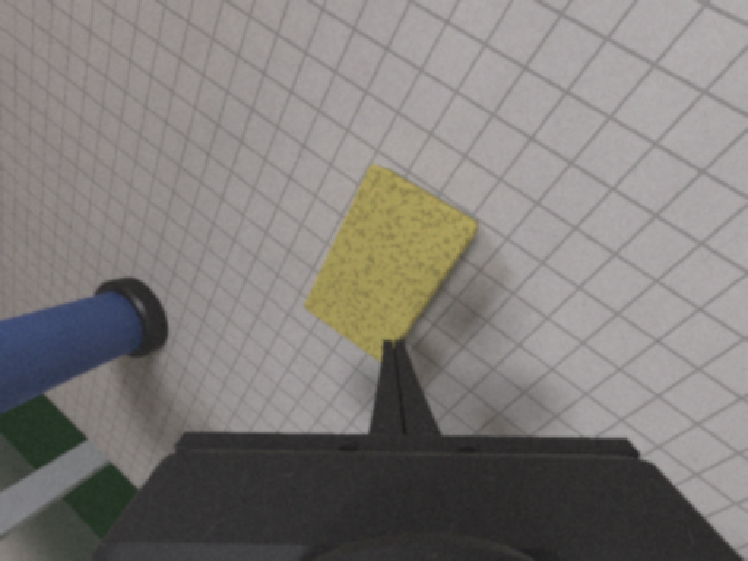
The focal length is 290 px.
Estimate the left/right move needed to align the gripper with the point at x=628, y=244. Measured sideways from the fingers, the position of the point at x=628, y=244 is 0.131 m right.
Estimate the left/right move needed to align the gripper with the point at x=522, y=108. Measured sideways from the fingers, the position of the point at x=522, y=108 is 0.072 m right.
Estimate the left/right move needed to align the gripper with the point at x=361, y=140. Measured sideways from the fingers, the position of the point at x=361, y=140 is 0.019 m left.
How far off is the sponge near x=387, y=260 from the hand's fingertips? The sponge near x=387, y=260 sits 0.053 m from the gripper's fingertips.
